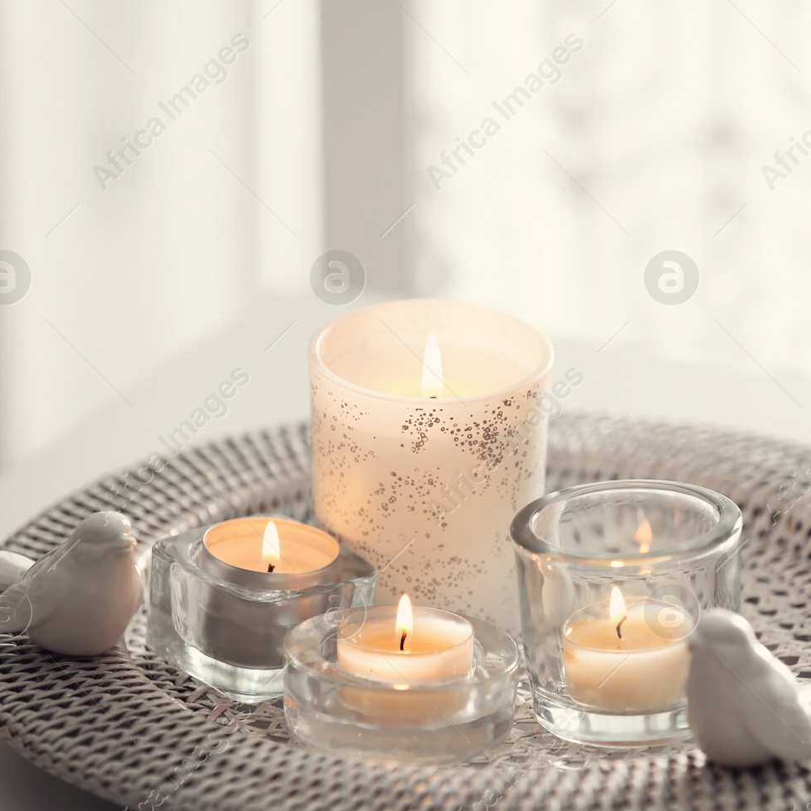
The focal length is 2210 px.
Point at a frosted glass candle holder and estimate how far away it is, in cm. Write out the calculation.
Position in the image: (431, 445)
Endpoints: (415, 301), (447, 608)
Apparent span = sqrt((447 - 415)**2 + (608 - 301)**2) = 309 px
Actual span ~ 9.5 cm
Depth = focal length * actual span / apparent span = 2210 * 9.5 / 309 = 67.9 cm
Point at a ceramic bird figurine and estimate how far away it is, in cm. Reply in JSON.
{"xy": [761, 697], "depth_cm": 57.9}
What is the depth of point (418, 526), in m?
0.676
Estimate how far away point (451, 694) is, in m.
0.605
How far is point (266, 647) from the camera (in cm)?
64.6
